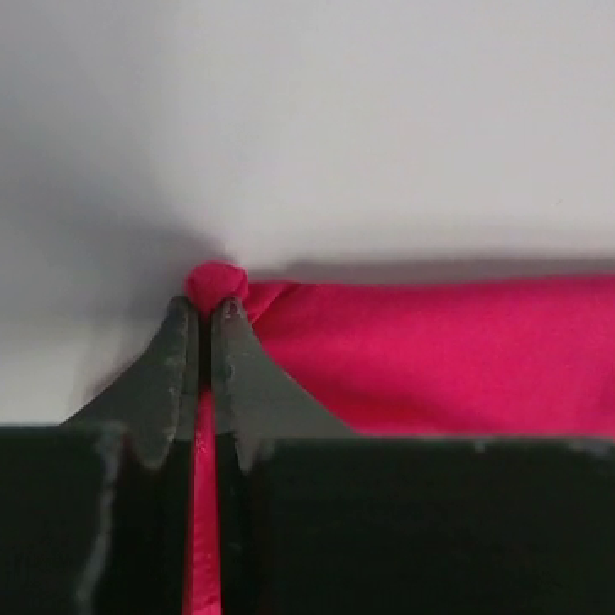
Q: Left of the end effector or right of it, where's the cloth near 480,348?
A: My answer: right.
